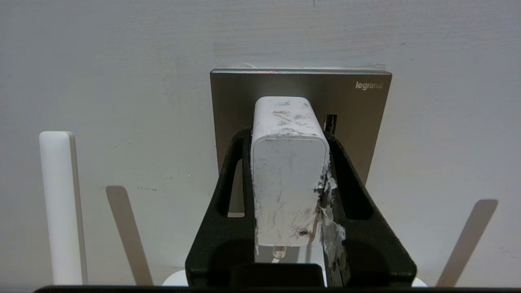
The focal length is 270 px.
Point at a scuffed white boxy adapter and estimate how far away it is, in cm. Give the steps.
Location: (287, 171)
Endpoints: (252, 178), (322, 178)
Apparent size = 322 - 252 = 70 px
Physical size ≈ 2.7 cm
Distance from the camera = focal length · physical size / apparent size = 270 · 2.7 / 70 = 10.4 cm
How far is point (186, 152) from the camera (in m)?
0.164
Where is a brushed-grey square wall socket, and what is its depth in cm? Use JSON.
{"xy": [358, 118], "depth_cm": 14.3}
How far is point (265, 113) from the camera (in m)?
0.113
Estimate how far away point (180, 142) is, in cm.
16.1
